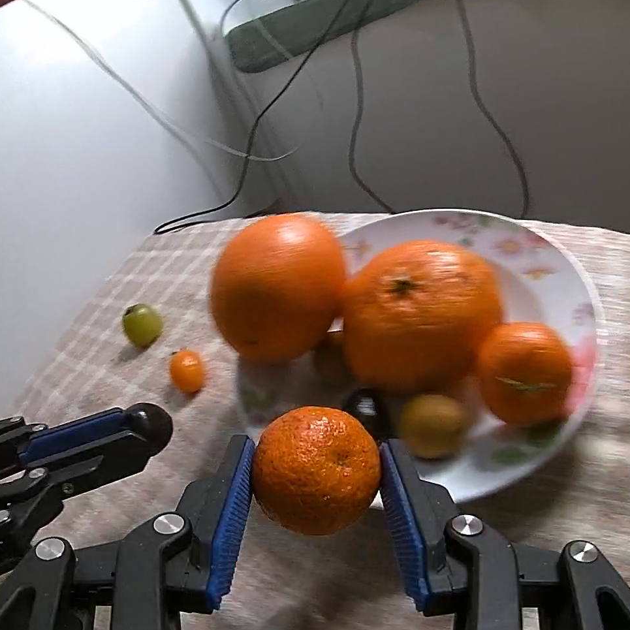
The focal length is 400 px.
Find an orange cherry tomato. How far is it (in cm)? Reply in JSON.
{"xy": [185, 368], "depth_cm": 24.8}
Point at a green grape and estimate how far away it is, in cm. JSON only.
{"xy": [141, 324], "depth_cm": 30.2}
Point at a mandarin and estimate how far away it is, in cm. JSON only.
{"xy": [315, 463], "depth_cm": 10.5}
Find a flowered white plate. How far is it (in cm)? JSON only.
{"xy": [544, 283], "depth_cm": 17.7}
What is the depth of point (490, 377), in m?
0.13
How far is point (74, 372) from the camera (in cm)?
32.8
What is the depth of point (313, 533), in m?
0.11
